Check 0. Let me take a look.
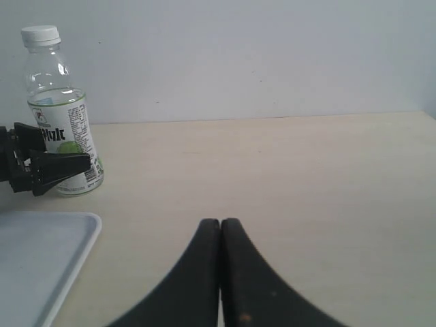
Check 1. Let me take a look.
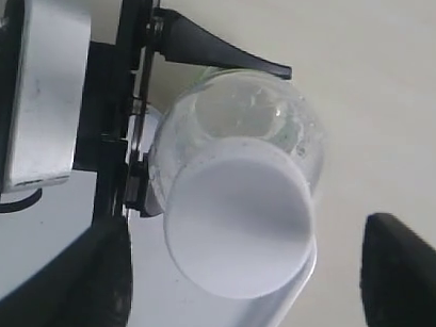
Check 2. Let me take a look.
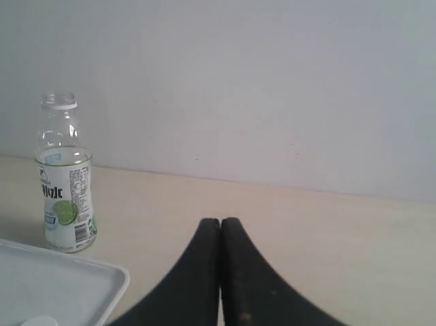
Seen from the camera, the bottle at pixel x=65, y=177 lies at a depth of 436 mm.
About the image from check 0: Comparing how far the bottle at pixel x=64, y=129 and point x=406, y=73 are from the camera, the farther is point x=406, y=73.
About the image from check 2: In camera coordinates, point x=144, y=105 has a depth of 685 mm.
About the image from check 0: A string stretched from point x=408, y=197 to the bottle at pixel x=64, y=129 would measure 459 mm.
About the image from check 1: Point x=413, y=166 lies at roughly 357 mm from the camera.
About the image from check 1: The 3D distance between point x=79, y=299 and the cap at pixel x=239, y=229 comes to 52 mm.
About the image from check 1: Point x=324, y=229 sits 360 mm from the camera.
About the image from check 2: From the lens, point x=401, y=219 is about 650 mm away.
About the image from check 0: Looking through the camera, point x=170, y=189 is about 485 mm away.
